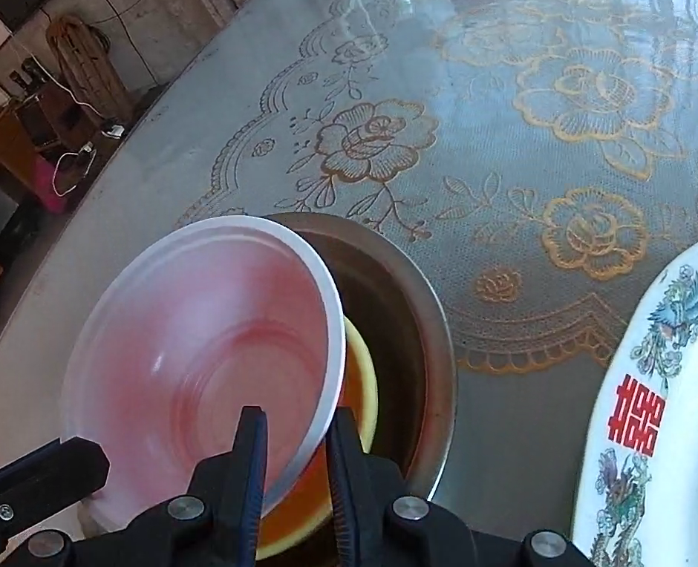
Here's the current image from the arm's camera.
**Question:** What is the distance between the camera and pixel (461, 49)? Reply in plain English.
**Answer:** Along the camera's viewing axis, pixel (461, 49) is 326 mm out.

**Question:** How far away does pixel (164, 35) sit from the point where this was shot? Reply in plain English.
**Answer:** Along the camera's viewing axis, pixel (164, 35) is 1395 mm out.

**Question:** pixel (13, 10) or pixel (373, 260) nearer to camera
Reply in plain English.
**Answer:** For pixel (13, 10) versus pixel (373, 260), closer to the camera is pixel (373, 260).

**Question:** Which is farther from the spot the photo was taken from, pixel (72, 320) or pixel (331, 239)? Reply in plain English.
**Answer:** Between pixel (72, 320) and pixel (331, 239), the one lying at greater depth is pixel (72, 320).

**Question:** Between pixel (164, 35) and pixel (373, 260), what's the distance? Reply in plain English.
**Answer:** In the real scene, pixel (164, 35) and pixel (373, 260) are separated by 1659 mm, point to point.

